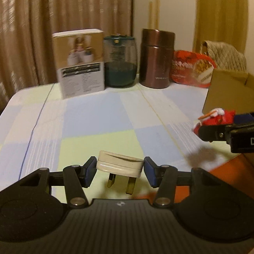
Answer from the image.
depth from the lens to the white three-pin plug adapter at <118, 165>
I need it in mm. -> 137 mm
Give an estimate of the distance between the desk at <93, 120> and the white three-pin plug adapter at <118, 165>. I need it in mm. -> 197 mm
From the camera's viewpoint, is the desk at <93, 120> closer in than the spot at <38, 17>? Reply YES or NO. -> YES
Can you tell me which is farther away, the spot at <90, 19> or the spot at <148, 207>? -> the spot at <90, 19>
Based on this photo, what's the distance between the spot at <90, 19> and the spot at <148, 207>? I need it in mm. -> 1345 mm
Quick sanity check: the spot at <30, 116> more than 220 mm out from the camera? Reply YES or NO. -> YES
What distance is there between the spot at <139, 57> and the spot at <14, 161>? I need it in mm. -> 453 mm
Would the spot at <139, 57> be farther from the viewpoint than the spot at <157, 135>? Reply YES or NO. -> YES
